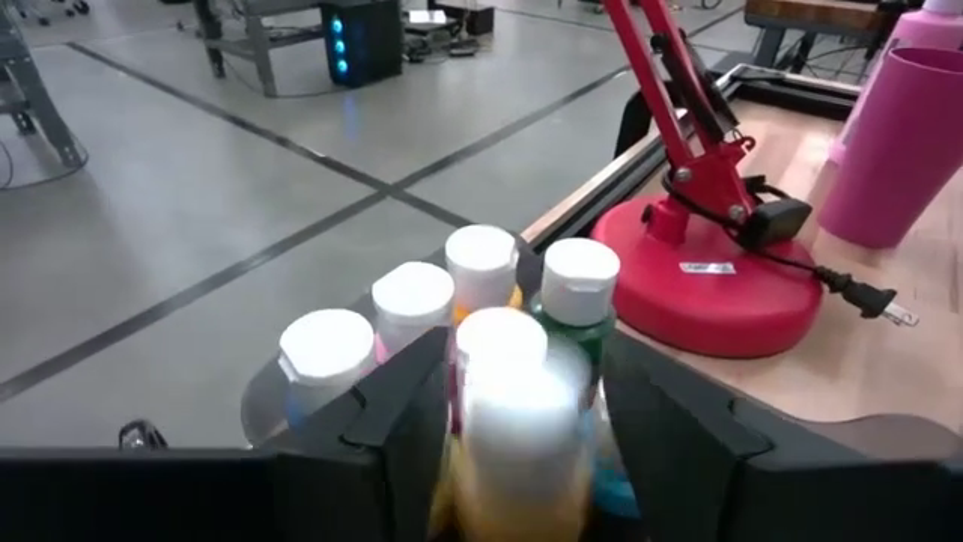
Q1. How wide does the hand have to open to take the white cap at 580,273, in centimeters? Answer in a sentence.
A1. The real width of the white cap at 580,273 is roughly 2.5 cm.

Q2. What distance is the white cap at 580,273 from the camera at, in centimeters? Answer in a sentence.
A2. Seen from the camera, the white cap at 580,273 lies at a depth of 17.0 cm.

